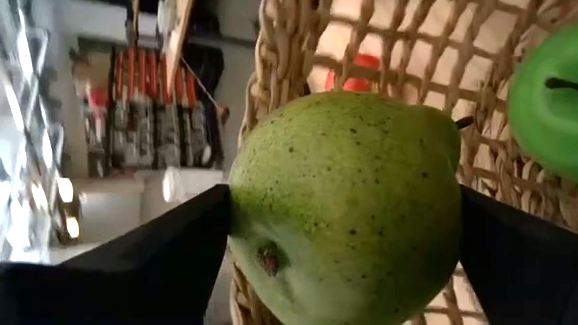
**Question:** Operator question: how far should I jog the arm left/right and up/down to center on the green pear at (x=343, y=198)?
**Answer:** 0.3 centimetres to the left, then 1.7 centimetres up

